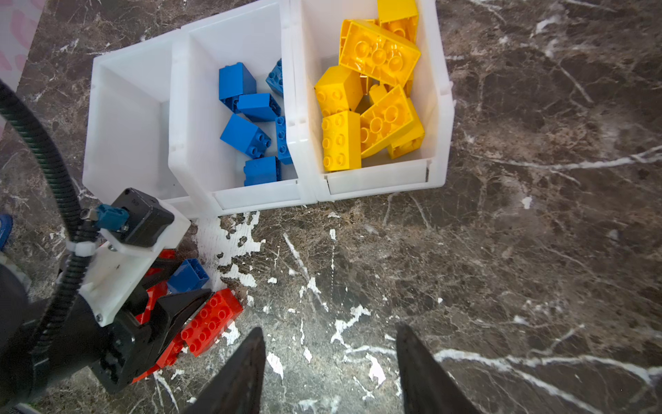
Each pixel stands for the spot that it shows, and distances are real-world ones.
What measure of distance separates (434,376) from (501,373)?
20.9 cm

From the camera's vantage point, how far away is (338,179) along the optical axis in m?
0.217

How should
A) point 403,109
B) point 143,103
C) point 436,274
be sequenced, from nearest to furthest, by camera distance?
point 403,109 → point 436,274 → point 143,103

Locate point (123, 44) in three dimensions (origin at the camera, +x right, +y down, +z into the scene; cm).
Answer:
(-33.2, -24.7, 37.7)

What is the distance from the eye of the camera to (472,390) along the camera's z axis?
0.690 ft

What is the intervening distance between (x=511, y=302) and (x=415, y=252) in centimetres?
9.1

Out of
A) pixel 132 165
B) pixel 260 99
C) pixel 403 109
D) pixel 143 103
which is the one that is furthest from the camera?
pixel 143 103

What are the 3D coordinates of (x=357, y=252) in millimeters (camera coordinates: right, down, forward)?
(32, 45, 249)

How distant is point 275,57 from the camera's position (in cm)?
27.5

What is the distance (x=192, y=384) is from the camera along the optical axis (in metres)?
0.271

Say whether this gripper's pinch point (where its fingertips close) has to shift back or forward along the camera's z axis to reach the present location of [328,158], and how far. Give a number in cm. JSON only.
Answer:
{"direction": "forward", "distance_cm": 12.3}

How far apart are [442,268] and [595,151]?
0.558 feet

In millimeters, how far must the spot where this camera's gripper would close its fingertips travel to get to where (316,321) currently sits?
167

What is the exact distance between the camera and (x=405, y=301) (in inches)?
9.16

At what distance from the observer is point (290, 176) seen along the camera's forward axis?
27.5cm

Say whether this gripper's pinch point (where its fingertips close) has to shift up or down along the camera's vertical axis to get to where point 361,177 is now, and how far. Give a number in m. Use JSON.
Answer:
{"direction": "up", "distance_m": 0.076}

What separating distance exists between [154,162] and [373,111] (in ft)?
0.973

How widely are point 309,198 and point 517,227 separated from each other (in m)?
0.199

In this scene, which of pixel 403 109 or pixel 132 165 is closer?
pixel 403 109

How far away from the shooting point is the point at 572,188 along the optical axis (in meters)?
0.214

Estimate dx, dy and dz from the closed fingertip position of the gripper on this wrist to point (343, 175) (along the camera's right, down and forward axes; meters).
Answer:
(0.014, -0.078, 0.120)

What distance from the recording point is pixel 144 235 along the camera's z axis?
17.3 cm

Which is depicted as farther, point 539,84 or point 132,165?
point 132,165

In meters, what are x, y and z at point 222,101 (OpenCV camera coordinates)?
(-0.125, -0.117, 0.276)

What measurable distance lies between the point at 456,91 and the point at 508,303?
20.3cm

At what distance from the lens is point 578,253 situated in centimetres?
20.6
